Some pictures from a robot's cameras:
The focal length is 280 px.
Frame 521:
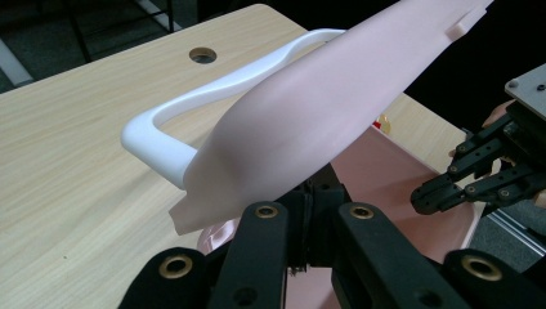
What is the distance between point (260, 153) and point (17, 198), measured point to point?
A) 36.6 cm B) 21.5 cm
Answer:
A
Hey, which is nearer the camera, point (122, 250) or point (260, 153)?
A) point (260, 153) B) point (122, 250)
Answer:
A
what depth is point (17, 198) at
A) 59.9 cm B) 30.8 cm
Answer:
B
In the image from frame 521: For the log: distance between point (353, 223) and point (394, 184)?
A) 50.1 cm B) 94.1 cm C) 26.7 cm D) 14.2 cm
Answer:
C
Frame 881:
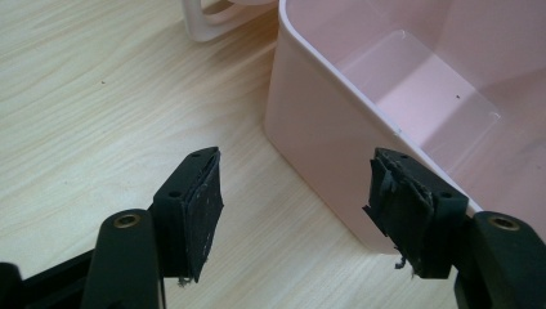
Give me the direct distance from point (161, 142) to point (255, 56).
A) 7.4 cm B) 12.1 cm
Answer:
B
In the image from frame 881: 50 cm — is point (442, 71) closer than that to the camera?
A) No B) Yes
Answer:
B
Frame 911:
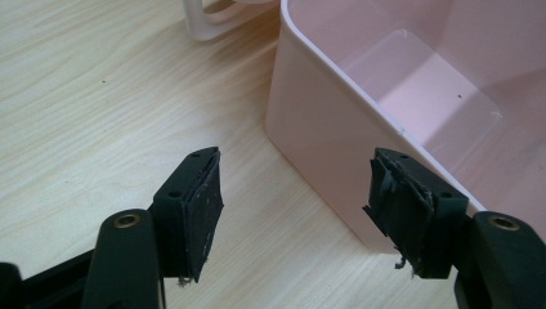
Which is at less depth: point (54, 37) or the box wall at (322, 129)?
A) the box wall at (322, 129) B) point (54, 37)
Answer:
A
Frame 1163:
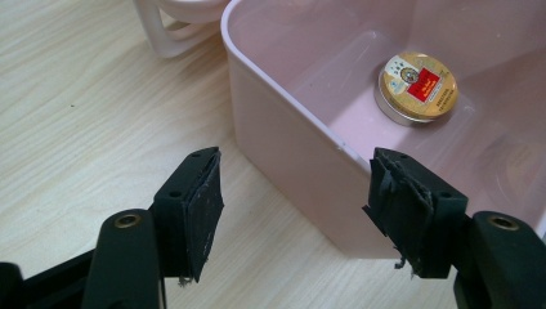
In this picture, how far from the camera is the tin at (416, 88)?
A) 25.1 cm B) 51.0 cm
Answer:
A
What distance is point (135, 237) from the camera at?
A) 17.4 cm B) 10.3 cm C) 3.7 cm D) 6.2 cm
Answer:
D
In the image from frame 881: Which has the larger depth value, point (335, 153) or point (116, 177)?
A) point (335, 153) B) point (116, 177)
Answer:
B
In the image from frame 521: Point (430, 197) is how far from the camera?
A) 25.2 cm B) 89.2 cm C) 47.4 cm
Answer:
A
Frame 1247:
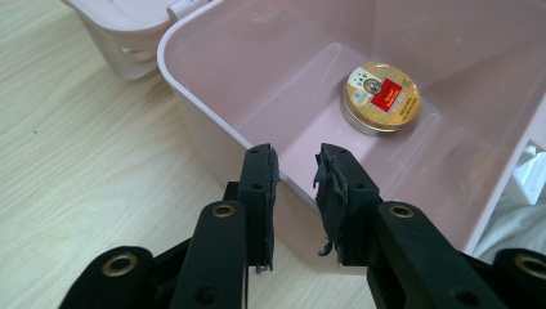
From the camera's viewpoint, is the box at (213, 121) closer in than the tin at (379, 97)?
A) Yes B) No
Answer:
A
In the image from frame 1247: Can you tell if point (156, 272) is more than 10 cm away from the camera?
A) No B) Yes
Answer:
A
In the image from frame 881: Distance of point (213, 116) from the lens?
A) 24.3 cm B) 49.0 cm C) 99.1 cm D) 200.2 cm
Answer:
A
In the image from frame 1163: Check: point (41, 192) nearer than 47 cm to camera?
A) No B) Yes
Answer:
B
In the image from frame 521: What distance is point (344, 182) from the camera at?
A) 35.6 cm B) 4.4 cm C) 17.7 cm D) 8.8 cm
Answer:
A
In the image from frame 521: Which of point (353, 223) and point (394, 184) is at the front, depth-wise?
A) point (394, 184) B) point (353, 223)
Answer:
B
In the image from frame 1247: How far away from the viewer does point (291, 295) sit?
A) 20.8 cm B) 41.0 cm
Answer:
A
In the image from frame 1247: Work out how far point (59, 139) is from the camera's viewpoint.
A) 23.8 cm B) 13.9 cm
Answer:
A
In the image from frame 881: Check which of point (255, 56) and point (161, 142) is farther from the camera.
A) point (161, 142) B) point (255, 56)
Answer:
B
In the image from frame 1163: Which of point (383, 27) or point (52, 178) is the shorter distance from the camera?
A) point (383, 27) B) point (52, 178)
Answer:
B
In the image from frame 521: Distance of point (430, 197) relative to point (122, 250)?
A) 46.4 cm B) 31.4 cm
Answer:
B
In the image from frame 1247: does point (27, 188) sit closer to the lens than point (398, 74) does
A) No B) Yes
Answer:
B
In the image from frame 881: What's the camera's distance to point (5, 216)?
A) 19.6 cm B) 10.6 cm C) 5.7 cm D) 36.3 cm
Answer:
A
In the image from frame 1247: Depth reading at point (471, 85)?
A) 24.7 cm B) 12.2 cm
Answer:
A
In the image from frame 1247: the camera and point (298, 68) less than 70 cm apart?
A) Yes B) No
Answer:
A
